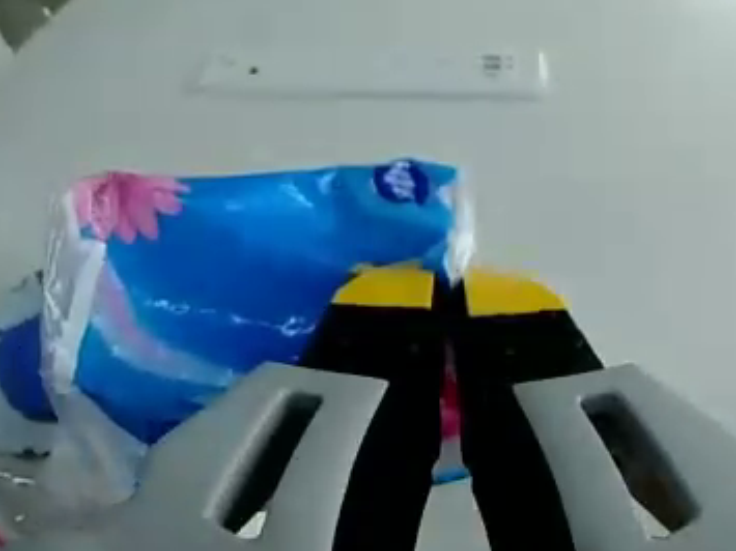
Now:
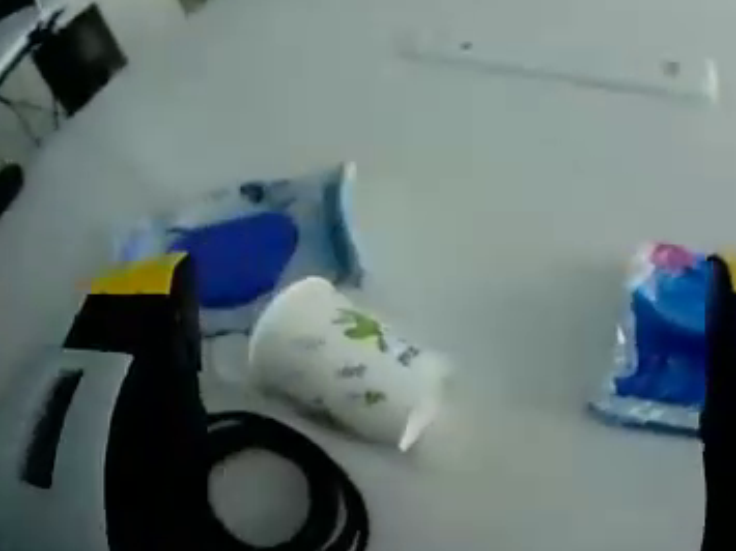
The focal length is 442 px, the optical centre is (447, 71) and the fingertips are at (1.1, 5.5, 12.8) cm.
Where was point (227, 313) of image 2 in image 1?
[54, 427]
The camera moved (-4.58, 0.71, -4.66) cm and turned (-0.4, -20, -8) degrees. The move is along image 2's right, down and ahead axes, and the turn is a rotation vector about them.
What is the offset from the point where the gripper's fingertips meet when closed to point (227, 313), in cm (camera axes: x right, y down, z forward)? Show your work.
Same point in image 1: (54, 427)
Lens distortion: too large to triangulate
Depth by eye ~ 22.8 cm
Right of the camera ~ -14.3 cm
Down from the camera ~ 15.7 cm
From the fingertips = (right, down, depth) - fingertips = (-14.3, 15.7, 22.8) - (1.1, 5.5, 12.8) = (-15.4, 10.2, 10.0) cm
Between the fingers? no
